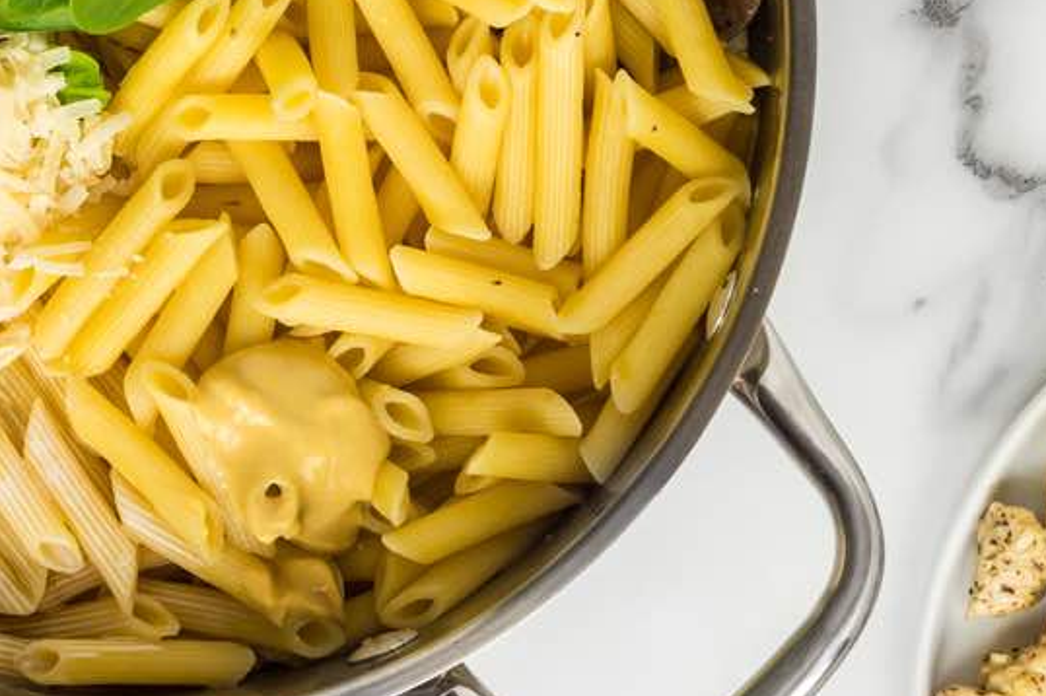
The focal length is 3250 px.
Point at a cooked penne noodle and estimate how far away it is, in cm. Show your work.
Pixel: (558, 137)
Edge pixels: (551, 265), (560, 14)
Span in pixels = sqrt((560 - 551)**2 + (265 - 14)**2) = 251 px
Actual span ~ 5.3 cm
Distance = focal length * actual span / span in pixels = 3250 * 5.3 / 251 = 68.6 cm
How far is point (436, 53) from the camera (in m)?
0.705
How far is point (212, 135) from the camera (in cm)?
68.4
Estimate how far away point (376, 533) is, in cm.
70.9
